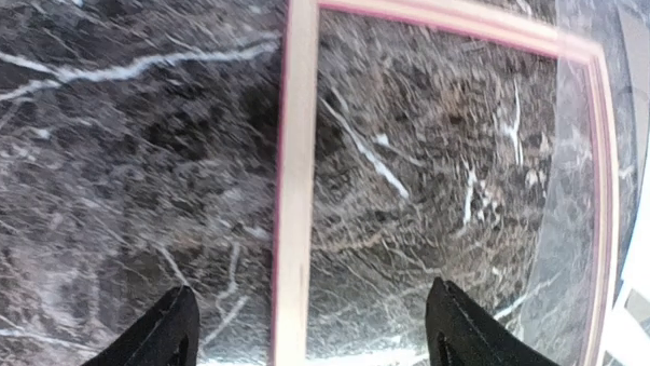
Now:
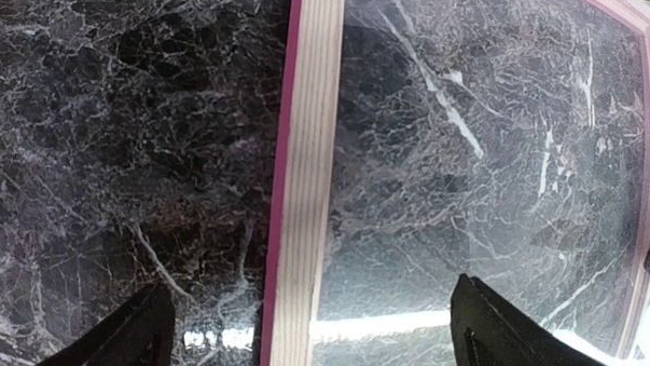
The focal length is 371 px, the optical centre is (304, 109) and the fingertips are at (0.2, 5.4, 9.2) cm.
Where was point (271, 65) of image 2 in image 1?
[246, 143]
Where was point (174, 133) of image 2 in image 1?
[186, 188]
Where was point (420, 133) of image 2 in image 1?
[354, 181]
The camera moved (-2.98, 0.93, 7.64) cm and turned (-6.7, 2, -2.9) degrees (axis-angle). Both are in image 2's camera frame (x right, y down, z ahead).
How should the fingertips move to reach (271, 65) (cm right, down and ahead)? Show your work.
Same point in image 1: (246, 143)
Lens distortion: small
Without the rotation = (246, 143) rotated by (6.7, -2, 2.9) degrees = (232, 96)
Shift in x = 232 − 271 = -39 px
Pixels from centre = 232 − 304 = -72 px
Depth = (focal length × move right − pixels from centre × move ahead) / shift = (371 × (-2.98) − (-72) × 7.64) / (-39) = (-1105.58 − (-550.08)) / (-39) = -555.5 / (-39) = 14.2 cm
Right of the camera = (x − centre x) × depth / focal length = (271 − 304) × 14.2 / 371 = -1.3 cm
Down from the camera = (y − centre y) × depth / focal length = (65 − 109) × 14.2 / 371 = -1.7 cm
From the fingertips = (right, down, depth) − fingertips = (-1.3, -1.7, 14.2) − (0.2, 5.4, 9.2) = (-1.5, -7.1, 5.0) cm
Between the fingers? no
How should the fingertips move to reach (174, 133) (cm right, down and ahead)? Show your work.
Same point in image 1: (186, 188)
Lens distortion: small
Without the rotation = (186, 188) rotated by (6.7, -2, 2.9) degrees = (171, 138)
Shift in y = 138 − 133 = 5 px, too small to triangulate
Depth ≈ 13.2 cm
Right of the camera ≈ -4.8 cm
Down from the camera ≈ 0.9 cm
From the fingertips = (right, down, depth) − fingertips = (-4.8, 0.9, 13.2) − (0.2, 5.4, 9.2) = (-5.0, -4.5, 4.0) cm
Between the fingers? no
